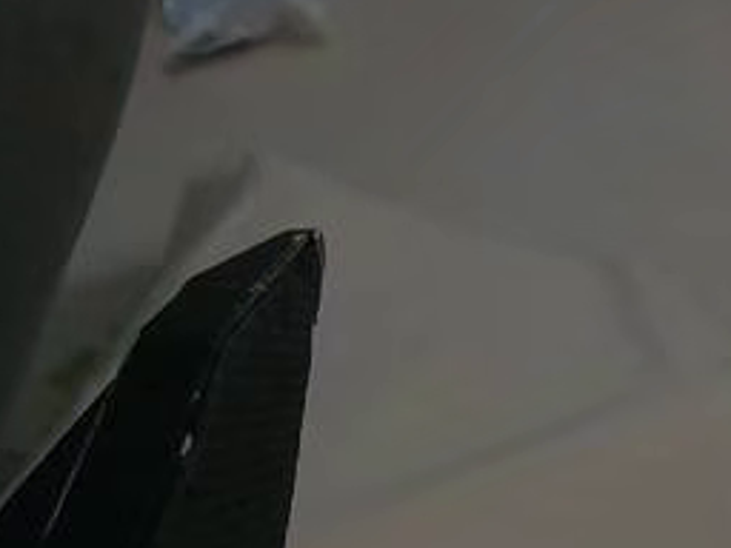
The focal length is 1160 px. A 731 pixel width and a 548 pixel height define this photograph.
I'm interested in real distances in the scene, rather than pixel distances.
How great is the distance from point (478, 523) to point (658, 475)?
7.5 centimetres

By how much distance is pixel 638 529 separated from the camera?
446 millimetres

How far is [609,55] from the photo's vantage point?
2.900ft

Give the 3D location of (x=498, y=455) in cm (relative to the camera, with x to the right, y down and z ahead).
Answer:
(5.4, 7.2, 47.9)

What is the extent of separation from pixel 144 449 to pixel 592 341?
1.540ft

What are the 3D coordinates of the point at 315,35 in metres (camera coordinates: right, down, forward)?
(-0.041, -0.194, 0.952)

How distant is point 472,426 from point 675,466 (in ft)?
0.277

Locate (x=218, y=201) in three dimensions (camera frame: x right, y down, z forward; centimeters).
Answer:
(-7.8, -4.1, 65.2)

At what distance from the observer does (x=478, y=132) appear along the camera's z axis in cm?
82.7

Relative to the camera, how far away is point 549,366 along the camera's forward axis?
20.56 inches

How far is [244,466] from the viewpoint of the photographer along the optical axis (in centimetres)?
9.2

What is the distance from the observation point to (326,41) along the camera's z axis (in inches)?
37.29

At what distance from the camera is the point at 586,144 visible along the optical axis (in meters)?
0.805

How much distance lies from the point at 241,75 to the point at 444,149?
7.49 inches

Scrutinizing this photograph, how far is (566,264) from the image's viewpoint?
1.944ft

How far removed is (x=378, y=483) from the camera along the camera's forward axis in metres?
0.469
